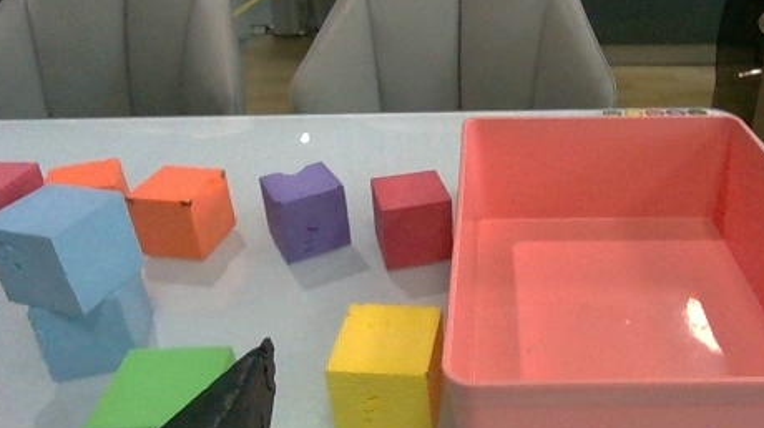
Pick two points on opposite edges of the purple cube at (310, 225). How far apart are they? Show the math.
Real span ≈ 7.5 cm
Edges: (297, 172), (318, 254)
Apparent span = √((318 − 297)² + (254 − 172)²) = 85 px
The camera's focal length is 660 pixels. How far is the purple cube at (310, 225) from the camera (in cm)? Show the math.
Distance = focal length × real span / apparent span = 660 × 7.5 / 85 = 58.2 cm
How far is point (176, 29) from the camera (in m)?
1.031
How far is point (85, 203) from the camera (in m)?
0.422
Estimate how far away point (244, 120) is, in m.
0.874
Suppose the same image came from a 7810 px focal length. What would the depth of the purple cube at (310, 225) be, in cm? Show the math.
Distance = focal length × real span / apparent span = 7810 × 7.5 / 85 = 689.1 cm
